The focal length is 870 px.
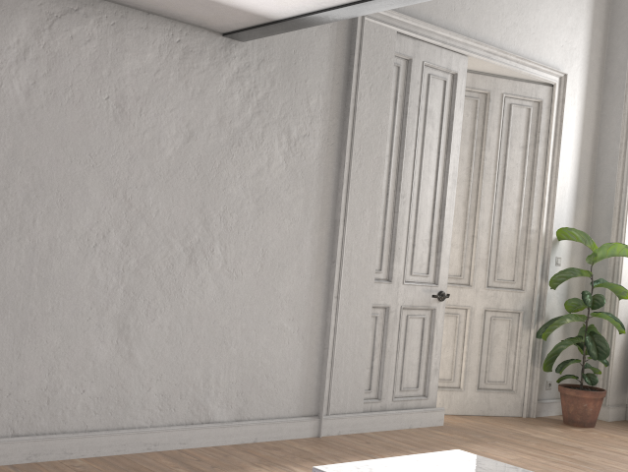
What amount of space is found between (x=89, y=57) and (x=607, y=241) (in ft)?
15.8

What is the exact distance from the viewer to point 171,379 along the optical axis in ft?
16.7

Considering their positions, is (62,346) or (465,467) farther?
(62,346)

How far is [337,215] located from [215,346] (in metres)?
1.23

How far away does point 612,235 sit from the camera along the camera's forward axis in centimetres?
750

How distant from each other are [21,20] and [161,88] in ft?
2.72

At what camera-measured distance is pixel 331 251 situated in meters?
5.84

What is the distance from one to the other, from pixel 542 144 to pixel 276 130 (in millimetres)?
2795

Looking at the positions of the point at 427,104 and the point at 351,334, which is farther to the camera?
the point at 427,104

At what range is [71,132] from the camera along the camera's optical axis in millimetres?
4678

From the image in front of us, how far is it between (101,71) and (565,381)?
16.1 feet

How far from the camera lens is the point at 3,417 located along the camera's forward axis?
4.50m

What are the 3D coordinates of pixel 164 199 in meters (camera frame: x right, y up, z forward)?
(-0.85, 0.21, 5.04)

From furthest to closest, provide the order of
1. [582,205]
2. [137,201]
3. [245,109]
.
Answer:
[582,205] → [245,109] → [137,201]

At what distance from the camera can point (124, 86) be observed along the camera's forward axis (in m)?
4.86

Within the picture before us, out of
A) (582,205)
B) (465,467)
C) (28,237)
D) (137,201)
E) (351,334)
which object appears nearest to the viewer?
(465,467)

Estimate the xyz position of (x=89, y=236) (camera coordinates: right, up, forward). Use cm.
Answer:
(-120, 0, 476)

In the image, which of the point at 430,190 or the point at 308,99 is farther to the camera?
the point at 430,190

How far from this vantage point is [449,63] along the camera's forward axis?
6514mm

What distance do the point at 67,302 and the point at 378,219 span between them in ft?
7.55

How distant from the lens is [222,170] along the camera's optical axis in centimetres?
527

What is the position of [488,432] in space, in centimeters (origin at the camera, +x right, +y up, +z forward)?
(132, -148, 645)

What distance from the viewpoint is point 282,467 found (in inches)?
192
